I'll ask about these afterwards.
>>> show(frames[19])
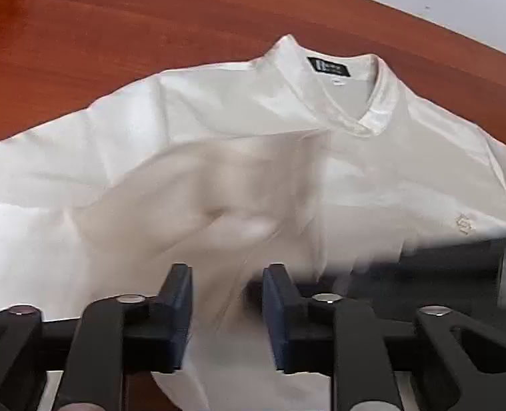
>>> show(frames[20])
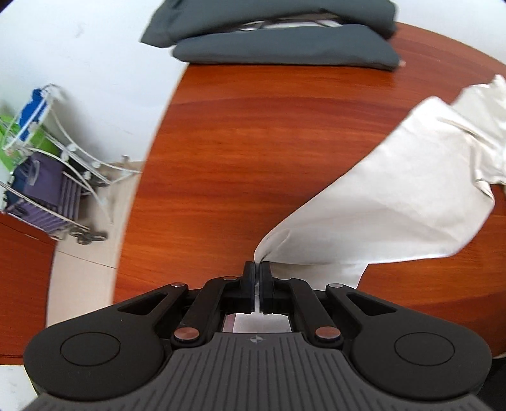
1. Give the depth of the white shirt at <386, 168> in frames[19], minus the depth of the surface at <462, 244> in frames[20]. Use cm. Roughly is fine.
30 cm.
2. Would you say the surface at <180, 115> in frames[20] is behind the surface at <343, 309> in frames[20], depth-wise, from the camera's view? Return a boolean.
True
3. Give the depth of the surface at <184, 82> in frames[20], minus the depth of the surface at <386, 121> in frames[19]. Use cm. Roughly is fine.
-17 cm.
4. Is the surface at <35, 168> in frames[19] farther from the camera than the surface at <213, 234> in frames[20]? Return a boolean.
True
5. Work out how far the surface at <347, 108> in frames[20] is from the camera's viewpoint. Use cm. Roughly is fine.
29 cm.
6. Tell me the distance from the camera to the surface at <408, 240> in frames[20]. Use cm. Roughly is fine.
21 cm.
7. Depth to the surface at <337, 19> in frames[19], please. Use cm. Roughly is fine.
62 cm.
